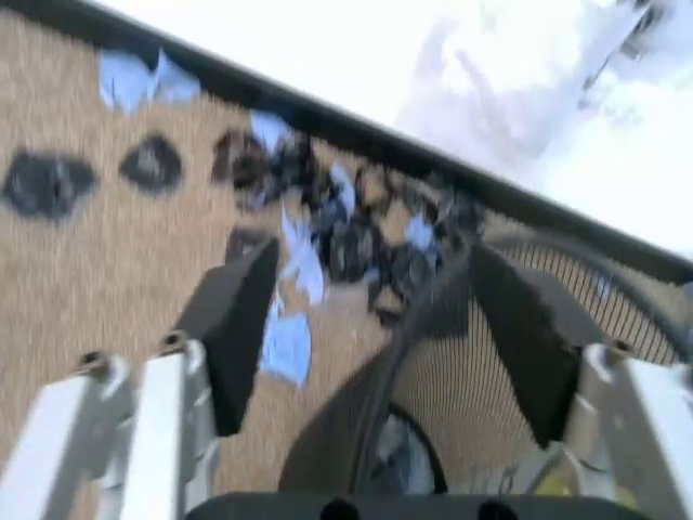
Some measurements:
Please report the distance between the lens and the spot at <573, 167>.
Maybe 47 centimetres.
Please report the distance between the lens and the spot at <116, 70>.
Maybe 41 centimetres.
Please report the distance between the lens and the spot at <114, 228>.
Maybe 37 centimetres.
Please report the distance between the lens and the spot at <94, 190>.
Maybe 37 centimetres.
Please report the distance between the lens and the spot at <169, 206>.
Maybe 39 centimetres.
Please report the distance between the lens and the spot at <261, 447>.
Maybe 35 centimetres.
